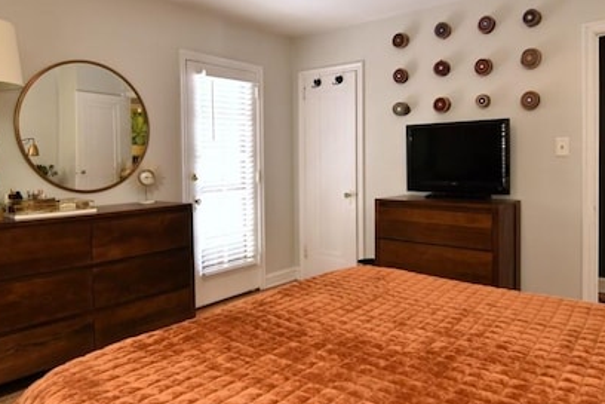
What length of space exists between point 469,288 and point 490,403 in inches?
38.5

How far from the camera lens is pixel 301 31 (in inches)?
175

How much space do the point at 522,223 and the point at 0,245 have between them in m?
3.32

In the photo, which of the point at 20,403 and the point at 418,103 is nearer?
the point at 20,403

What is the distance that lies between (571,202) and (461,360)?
2365 mm

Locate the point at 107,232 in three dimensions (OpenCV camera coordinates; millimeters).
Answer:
(-1157, 173, 2778)

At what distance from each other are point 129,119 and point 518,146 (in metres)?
2.88

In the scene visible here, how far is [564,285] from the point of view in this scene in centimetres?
325

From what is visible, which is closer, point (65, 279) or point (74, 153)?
point (65, 279)

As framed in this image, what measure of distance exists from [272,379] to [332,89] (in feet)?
11.5

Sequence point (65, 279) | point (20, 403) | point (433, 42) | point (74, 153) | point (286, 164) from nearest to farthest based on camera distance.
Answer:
point (20, 403), point (65, 279), point (74, 153), point (433, 42), point (286, 164)

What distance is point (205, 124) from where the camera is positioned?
388cm

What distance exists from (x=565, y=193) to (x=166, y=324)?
289 centimetres

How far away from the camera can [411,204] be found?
3.40 metres

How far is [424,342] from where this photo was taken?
146cm

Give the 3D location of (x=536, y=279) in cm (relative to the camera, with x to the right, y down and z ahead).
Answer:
(172, 56, 336)

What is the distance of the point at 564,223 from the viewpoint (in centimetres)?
321

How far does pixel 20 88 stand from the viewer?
2770mm

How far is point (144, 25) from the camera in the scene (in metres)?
3.43

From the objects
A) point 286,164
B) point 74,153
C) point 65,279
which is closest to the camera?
point 65,279

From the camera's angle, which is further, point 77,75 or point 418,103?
point 418,103

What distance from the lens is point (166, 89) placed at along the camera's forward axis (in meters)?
3.61

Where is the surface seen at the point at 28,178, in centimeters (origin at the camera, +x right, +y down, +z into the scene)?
(-171, -15, 291)
